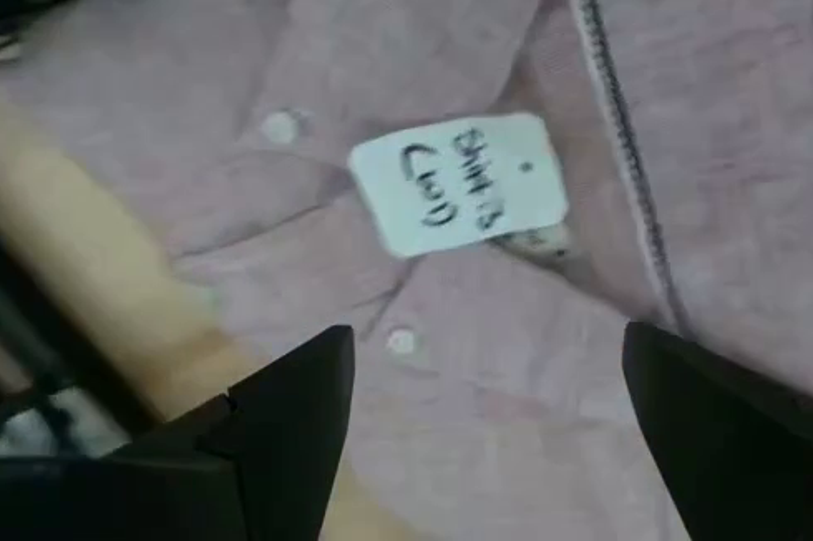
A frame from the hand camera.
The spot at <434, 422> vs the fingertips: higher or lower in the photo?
lower
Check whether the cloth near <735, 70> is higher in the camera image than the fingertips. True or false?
true
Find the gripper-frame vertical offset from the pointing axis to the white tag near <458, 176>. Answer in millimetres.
up 27 millimetres
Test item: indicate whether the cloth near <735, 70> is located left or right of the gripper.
right
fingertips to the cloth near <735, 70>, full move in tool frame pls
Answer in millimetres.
right 55 millimetres, up 52 millimetres, forward 25 millimetres
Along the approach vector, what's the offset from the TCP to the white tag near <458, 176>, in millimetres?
33 millimetres
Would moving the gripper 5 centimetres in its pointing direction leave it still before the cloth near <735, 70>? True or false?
false
